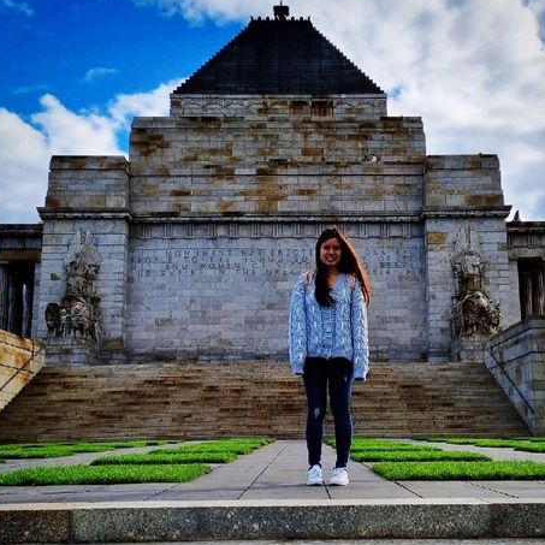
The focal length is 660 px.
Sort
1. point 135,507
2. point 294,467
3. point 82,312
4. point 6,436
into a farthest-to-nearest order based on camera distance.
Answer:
point 82,312, point 6,436, point 294,467, point 135,507

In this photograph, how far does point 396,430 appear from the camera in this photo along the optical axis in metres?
16.5

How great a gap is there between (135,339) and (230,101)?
15711 mm

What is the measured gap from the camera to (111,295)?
28.0m

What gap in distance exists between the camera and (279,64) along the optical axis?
130 ft

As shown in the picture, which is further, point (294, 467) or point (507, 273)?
point (507, 273)

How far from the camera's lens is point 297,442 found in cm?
1450

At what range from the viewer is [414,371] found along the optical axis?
20852 mm

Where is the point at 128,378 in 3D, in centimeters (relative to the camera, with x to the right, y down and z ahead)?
(-461, 339, 2107)

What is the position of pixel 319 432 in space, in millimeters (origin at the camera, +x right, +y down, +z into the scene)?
(435, 1485, 6029)

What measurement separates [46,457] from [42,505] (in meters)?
6.06

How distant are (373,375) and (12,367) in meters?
11.0

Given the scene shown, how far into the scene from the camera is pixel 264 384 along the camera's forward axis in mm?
19861

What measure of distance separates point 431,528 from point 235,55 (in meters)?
39.8

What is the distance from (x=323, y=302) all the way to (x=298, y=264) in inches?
891

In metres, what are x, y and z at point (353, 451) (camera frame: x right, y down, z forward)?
(1.20, 2.67, 9.64)

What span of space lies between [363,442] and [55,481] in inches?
303

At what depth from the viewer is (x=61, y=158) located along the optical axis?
29771 mm

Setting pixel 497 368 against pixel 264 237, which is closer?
pixel 497 368

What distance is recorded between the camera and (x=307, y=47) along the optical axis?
135 ft

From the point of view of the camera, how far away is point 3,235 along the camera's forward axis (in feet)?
121

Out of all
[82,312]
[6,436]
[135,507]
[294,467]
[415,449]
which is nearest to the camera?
[135,507]

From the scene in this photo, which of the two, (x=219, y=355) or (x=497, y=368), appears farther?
(x=219, y=355)
